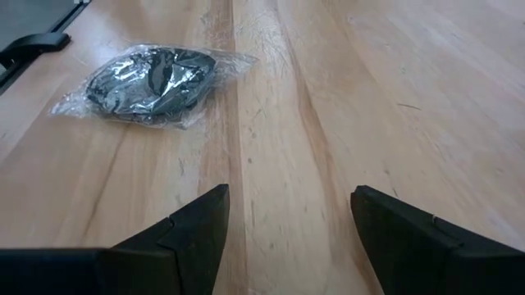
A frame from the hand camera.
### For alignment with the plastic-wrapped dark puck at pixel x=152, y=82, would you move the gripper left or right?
It's left for the plastic-wrapped dark puck at pixel x=152, y=82.

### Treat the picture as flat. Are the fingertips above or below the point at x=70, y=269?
The fingertips appear above the point at x=70, y=269 in the picture.

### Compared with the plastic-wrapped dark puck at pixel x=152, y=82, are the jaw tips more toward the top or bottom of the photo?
The jaw tips are closer to the bottom edge than the plastic-wrapped dark puck at pixel x=152, y=82.

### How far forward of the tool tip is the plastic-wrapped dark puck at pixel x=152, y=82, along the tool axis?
Estimated 87 millimeters.

